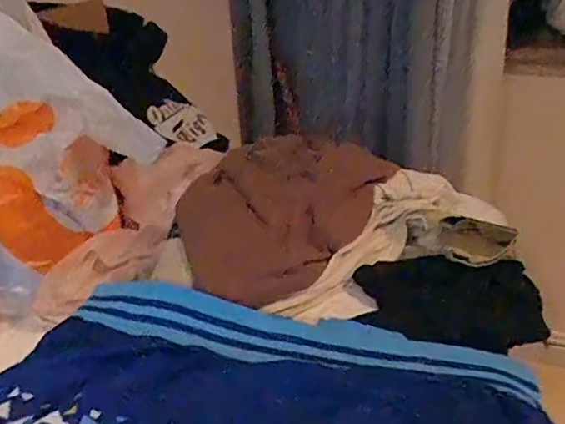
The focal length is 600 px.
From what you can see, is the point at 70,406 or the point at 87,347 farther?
the point at 87,347

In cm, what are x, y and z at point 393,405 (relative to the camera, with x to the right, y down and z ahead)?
(7.9, 13.7, 42.4)

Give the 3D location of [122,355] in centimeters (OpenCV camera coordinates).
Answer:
(-13.1, 11.7, 48.9)

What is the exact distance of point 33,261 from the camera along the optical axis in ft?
1.87

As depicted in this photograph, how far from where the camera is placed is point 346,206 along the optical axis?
2.157 ft

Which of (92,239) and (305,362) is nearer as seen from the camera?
(305,362)

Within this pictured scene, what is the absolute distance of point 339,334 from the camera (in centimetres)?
50.4

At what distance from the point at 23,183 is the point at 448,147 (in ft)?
1.47

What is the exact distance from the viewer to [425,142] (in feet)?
2.25

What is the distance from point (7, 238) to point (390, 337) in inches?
14.11

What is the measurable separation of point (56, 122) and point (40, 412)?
26.1 cm

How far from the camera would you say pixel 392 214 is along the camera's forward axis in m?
0.67

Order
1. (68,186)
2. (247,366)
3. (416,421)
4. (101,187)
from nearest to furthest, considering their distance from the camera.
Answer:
(416,421), (247,366), (68,186), (101,187)

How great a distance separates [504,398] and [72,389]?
1.052ft

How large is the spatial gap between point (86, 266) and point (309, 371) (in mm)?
264

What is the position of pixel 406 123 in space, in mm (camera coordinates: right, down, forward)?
(133, -96, 642)

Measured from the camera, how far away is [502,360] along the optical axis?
476mm

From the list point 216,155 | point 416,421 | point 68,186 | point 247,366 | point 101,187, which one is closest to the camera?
point 416,421

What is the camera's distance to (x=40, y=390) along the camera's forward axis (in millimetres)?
449

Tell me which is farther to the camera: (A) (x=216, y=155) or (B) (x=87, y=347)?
(A) (x=216, y=155)

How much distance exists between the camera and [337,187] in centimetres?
65.8

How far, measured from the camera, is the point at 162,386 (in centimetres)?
45.8

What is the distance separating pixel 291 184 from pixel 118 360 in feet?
0.84
